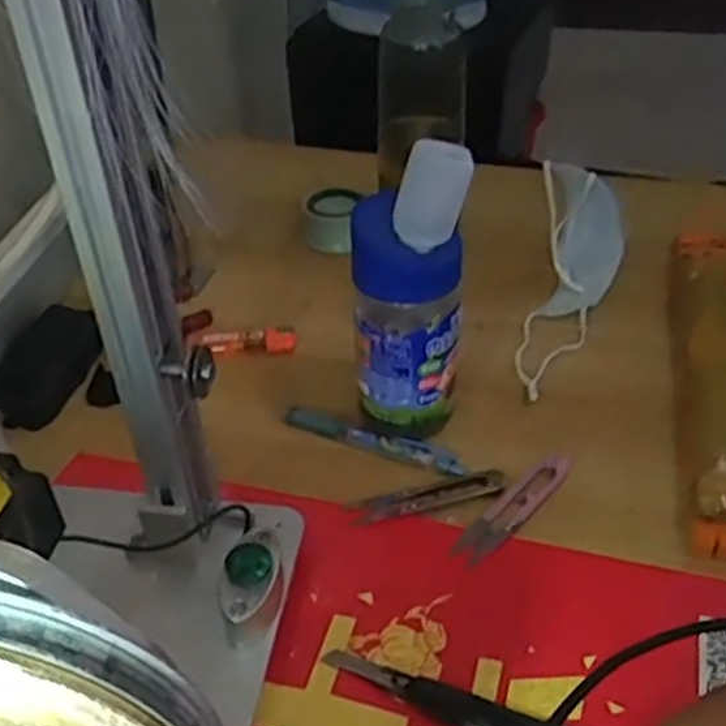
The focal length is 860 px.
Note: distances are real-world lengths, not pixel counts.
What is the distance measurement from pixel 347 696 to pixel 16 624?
0.236 meters

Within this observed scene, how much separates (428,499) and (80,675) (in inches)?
12.72

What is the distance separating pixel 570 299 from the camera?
0.684 m

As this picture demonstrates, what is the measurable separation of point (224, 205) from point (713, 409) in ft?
1.454

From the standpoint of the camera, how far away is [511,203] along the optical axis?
0.817m

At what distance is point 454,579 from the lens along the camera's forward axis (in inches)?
18.77

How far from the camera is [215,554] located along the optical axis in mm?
469

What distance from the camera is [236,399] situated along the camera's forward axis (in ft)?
2.020

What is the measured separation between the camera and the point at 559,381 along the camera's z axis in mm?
600

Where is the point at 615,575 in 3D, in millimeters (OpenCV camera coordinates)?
(143, 120, 478)

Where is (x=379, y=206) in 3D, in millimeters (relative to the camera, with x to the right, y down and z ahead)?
(10, -88, 498)

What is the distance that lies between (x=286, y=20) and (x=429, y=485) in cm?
79.4

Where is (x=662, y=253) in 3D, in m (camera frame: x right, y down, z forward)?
(0.255, -0.093, 0.737)

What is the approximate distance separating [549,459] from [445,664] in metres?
0.158

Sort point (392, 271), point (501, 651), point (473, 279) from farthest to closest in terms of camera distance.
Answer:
point (473, 279), point (392, 271), point (501, 651)

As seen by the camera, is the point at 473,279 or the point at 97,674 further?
the point at 473,279

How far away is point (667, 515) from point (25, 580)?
391 mm

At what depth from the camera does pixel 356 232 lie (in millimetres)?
502

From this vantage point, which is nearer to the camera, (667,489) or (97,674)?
(97,674)

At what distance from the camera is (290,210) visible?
773 mm

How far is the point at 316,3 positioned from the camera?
1.072m

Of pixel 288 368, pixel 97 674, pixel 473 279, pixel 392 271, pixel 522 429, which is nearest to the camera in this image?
pixel 97 674
